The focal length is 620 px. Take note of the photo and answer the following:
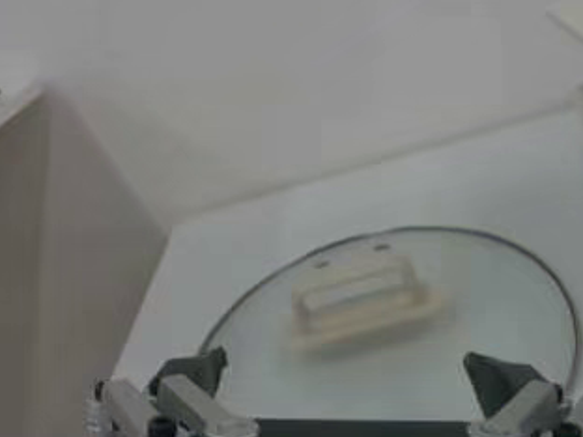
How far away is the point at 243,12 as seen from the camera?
62.4 centimetres

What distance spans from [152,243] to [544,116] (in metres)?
0.480

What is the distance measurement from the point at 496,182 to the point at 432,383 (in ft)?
0.807

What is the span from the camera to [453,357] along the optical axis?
40.6cm

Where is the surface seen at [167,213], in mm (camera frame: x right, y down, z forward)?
(-148, -6, 747)

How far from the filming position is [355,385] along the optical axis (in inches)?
16.32

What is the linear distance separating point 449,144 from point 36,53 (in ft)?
1.482

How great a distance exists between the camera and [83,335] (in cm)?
84.7

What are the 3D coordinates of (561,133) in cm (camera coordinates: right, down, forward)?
(27.2, -8.5, 60.2)

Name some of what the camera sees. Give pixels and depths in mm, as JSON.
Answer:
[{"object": "cover", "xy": [382, 314], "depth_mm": 412}]

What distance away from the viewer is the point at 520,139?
62.0 cm

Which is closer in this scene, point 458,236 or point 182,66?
point 458,236

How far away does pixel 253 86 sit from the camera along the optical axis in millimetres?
663

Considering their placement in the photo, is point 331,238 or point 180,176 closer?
point 331,238

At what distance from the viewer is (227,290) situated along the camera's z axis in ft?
1.870

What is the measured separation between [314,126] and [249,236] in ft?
0.472

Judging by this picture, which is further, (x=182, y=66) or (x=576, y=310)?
(x=182, y=66)

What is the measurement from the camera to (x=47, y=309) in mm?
829
